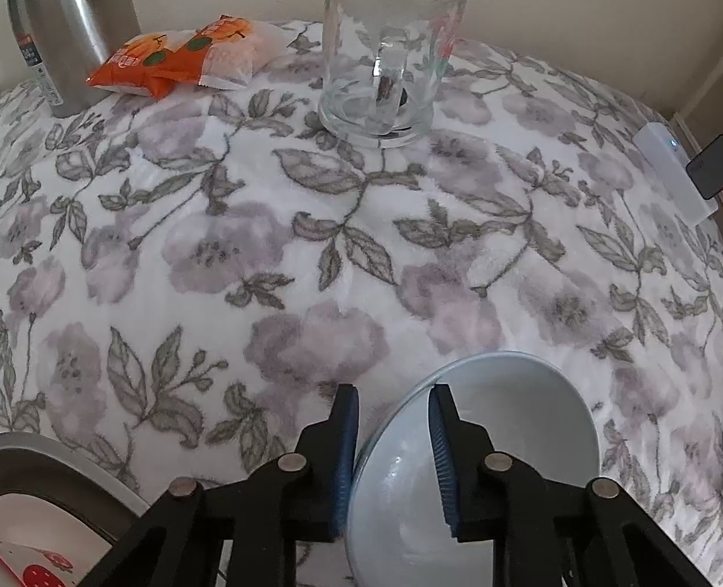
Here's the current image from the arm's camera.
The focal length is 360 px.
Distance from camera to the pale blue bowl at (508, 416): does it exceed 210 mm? No
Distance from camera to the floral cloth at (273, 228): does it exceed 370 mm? No
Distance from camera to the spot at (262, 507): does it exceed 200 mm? No
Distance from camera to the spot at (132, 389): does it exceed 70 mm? Yes
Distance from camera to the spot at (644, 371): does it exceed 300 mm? No
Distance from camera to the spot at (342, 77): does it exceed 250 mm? No
